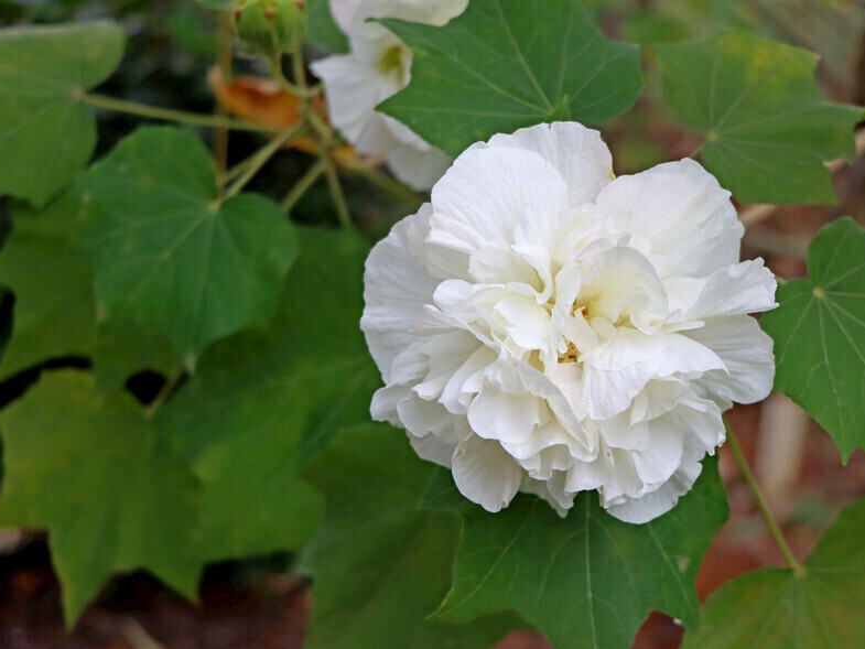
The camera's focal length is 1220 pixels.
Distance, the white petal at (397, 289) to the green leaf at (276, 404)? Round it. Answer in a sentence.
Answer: The segment joining the white petal at (397, 289) and the green leaf at (276, 404) has a length of 11 cm.
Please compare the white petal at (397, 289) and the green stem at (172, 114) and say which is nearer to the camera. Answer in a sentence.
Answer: Of the green stem at (172, 114) and the white petal at (397, 289), the one nearer the lens is the white petal.
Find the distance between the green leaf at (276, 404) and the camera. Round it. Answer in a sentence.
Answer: Measured from the camera, the green leaf at (276, 404) is 37 cm away.
